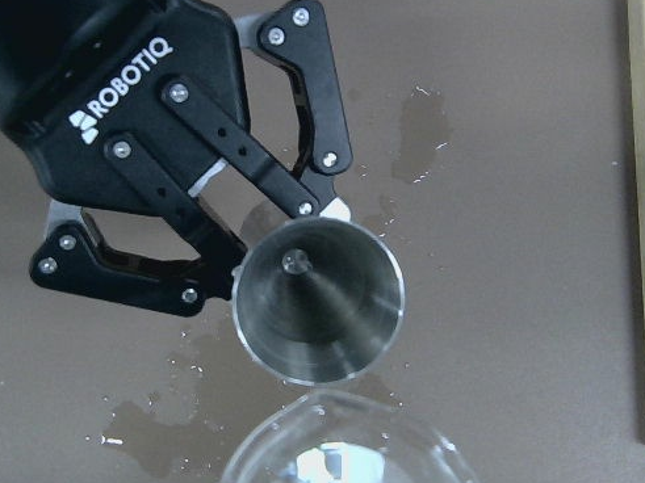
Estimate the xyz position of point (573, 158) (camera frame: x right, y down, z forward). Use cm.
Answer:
(15.8, -5.3, 39.2)

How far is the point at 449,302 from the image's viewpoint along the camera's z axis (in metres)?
0.382

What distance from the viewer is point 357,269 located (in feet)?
0.601

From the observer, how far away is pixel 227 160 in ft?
0.634

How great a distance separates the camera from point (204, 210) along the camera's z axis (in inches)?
7.72

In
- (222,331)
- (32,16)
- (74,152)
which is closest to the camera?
(32,16)

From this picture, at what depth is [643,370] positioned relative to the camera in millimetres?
383

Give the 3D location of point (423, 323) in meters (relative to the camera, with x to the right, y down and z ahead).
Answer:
(0.062, 0.051, 0.380)

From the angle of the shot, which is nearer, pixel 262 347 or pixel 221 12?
pixel 262 347

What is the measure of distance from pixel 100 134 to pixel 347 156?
0.080 metres

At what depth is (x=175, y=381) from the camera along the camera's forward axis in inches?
14.57

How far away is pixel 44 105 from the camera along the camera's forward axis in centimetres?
17.7

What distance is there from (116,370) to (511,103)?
30.0 centimetres

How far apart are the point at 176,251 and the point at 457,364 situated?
0.614 feet

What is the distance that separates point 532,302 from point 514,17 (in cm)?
18.3

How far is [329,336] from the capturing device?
0.184 meters

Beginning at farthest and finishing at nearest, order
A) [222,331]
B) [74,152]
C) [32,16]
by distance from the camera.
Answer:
[222,331] → [74,152] → [32,16]

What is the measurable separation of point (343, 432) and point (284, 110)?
20.3cm

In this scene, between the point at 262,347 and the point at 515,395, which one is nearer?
the point at 262,347

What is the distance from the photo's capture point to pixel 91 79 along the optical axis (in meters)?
0.183

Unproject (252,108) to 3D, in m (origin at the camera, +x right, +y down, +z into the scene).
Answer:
(-0.045, -0.085, 0.386)

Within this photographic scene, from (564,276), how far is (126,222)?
275 mm

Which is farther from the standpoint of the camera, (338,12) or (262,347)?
(338,12)
